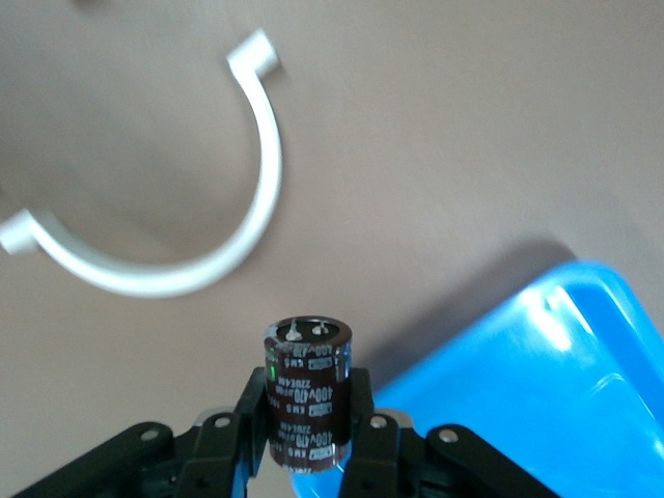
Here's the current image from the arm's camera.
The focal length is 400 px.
- gripper opening for the capacitor: 3 centimetres
- the capacitor observed depth: 13 centimetres
- true length of the capacitor: 5 centimetres
